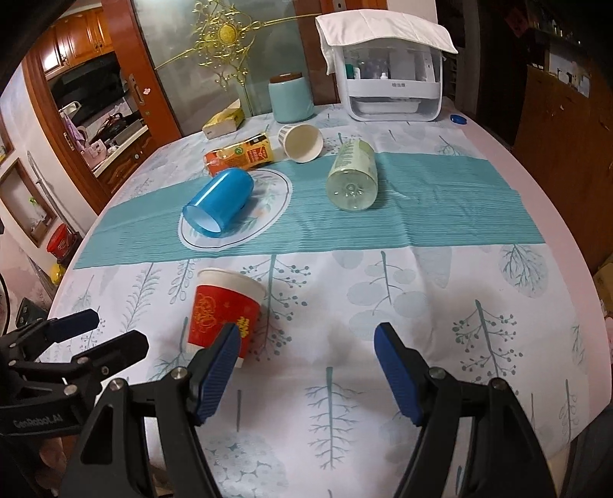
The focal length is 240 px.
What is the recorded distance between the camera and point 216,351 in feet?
0.295

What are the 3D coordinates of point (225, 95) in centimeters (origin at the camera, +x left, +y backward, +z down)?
(28.7, -62.8, -59.2)

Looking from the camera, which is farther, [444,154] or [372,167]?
[444,154]

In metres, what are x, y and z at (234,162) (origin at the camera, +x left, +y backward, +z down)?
(0.131, -0.378, -0.181)

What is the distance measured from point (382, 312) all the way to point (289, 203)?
0.206m

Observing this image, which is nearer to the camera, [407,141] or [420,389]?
[420,389]

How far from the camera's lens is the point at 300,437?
0.519 feet

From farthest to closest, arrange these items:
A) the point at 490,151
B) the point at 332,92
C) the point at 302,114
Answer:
1. the point at 332,92
2. the point at 302,114
3. the point at 490,151

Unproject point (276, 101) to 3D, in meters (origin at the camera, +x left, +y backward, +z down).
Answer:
(0.080, -0.499, -0.422)

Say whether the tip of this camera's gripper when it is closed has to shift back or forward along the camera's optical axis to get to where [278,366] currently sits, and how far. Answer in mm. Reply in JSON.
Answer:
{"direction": "forward", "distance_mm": 71}

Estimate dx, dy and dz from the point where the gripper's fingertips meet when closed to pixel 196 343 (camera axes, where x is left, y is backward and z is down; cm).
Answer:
(9.2, -4.1, 2.9)

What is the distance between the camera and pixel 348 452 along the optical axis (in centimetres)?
14.3

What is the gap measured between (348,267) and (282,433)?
0.588 ft

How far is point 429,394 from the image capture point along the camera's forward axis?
6.7 centimetres

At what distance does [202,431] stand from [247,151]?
0.417 meters

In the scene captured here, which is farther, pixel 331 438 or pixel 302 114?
pixel 302 114

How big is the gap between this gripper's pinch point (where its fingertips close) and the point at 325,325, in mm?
92

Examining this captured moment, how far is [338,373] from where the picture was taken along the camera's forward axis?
0.616 feet

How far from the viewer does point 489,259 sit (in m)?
0.222

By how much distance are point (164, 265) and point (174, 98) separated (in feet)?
2.401

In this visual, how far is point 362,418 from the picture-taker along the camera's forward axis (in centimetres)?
16.0

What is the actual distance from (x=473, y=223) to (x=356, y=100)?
39.3cm

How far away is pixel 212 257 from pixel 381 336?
0.833 ft

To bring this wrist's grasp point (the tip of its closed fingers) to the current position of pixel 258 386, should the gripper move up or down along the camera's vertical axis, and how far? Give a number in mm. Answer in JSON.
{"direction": "down", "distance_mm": 76}

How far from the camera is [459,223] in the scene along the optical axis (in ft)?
0.853

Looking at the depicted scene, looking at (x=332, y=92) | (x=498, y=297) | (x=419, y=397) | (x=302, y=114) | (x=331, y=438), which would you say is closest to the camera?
(x=419, y=397)

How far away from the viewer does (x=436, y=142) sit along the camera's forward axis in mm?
393
